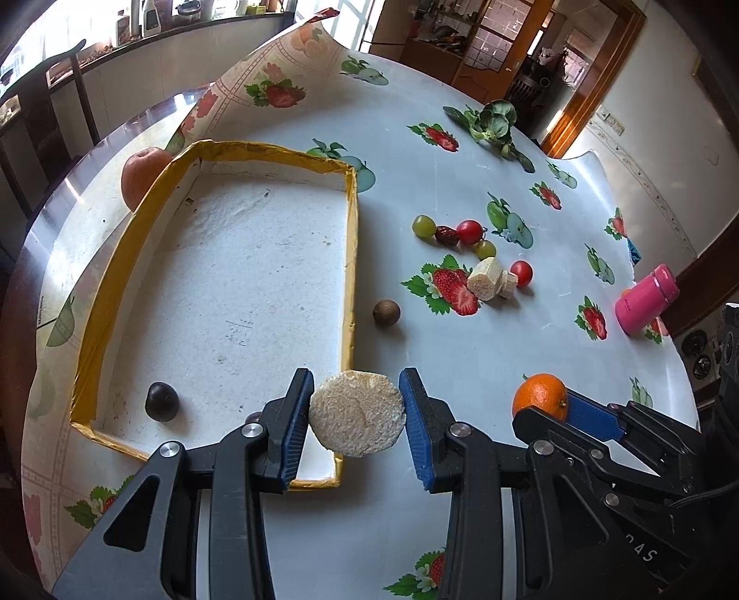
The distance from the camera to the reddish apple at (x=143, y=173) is 0.198 m.
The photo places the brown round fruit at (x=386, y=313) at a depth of 0.222 m.
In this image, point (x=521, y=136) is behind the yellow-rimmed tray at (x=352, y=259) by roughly 0.275 m.
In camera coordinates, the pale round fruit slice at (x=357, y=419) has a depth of 0.097 m.
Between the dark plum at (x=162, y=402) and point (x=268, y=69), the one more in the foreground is the dark plum at (x=162, y=402).
